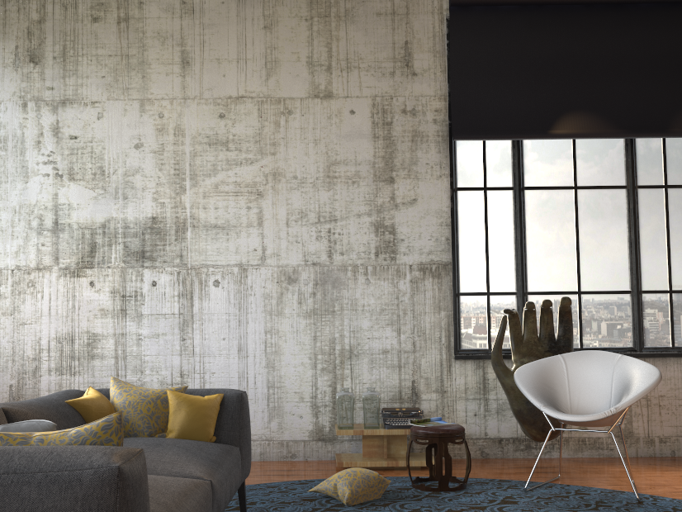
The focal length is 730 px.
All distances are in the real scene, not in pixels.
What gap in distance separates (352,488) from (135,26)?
496 cm

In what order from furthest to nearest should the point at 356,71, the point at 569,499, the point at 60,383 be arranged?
the point at 356,71 → the point at 60,383 → the point at 569,499

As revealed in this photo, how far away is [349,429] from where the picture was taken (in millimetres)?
6360

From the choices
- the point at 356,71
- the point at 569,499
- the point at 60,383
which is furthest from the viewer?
the point at 356,71

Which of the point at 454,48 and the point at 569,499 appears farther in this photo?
the point at 454,48

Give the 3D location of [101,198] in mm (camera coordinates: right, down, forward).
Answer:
(-2332, -558, 7061)

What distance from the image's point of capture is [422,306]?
7.05m

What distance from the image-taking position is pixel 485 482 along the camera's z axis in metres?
5.74

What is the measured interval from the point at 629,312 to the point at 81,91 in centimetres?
578

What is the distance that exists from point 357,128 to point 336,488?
3593 millimetres

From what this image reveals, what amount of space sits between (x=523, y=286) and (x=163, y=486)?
4938 mm

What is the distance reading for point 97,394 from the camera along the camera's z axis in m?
4.29

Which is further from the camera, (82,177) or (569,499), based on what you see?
(82,177)

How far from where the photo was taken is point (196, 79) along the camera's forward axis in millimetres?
7226

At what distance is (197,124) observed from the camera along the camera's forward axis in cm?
718

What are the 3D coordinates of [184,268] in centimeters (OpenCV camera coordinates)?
(-151, 12, 701)

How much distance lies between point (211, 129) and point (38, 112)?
171 centimetres

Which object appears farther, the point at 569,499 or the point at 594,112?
the point at 594,112

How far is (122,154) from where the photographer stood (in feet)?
23.4

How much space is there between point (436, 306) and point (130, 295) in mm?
2942

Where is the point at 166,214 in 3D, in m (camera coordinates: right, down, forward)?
(-1.69, -0.40, 7.07)

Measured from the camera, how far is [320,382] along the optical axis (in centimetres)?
694

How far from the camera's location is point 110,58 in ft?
23.7
